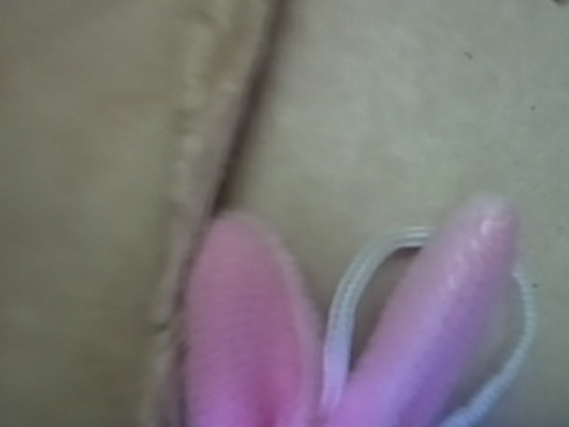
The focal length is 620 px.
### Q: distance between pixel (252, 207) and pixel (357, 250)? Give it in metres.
0.014 metres

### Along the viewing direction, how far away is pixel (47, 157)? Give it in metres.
0.077 metres

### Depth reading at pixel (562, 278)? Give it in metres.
0.072 metres

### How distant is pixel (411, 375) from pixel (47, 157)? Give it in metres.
0.050 metres

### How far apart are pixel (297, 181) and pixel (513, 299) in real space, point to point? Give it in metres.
0.030 metres

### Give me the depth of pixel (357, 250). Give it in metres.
0.074 metres

